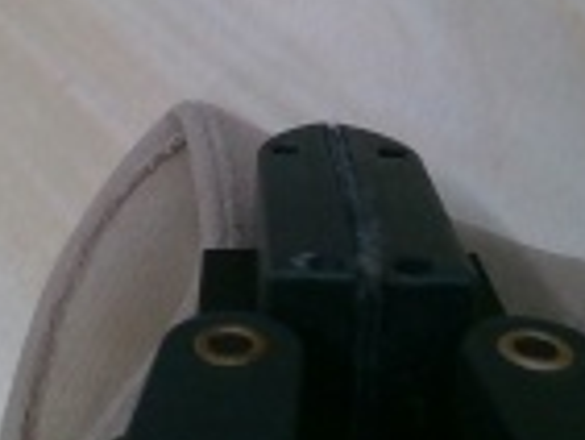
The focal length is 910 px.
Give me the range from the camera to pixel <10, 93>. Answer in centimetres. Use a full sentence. The camera sees pixel <10, 93> at a depth of 12.7 cm.
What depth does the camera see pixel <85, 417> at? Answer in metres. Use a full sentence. Measured from the camera, pixel <85, 417> is 0.093 m away.
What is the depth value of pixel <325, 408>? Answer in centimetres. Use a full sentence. From where the picture was taken, pixel <325, 408> is about 7.8 cm away.
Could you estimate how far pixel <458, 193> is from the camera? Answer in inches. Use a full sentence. From where the picture was taken, pixel <458, 193> is about 4.7 in away.
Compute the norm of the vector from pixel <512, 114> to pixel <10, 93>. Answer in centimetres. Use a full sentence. The vector from pixel <512, 114> to pixel <10, 93> has a length of 7.0 cm.
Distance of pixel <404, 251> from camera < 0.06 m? nope
